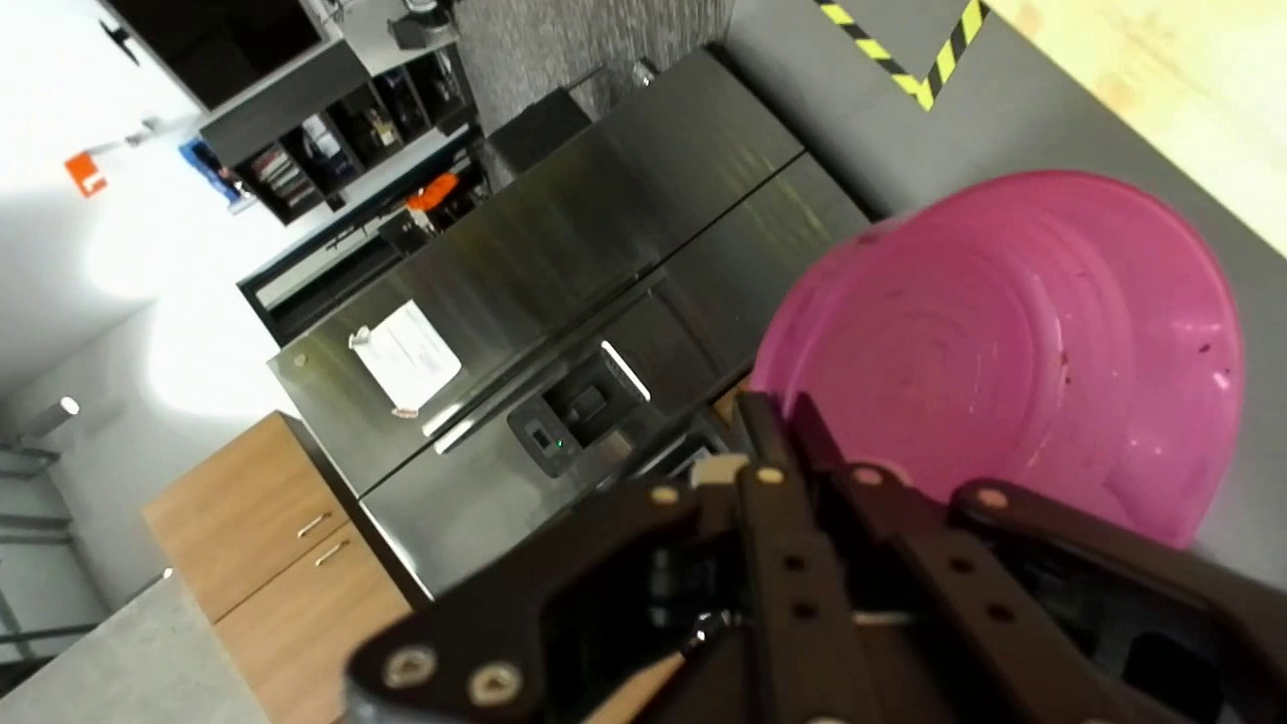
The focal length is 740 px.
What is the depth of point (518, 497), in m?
2.156
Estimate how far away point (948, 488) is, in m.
0.205
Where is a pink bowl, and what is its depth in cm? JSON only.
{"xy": [964, 342], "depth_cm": 19.8}
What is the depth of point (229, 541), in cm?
228.7
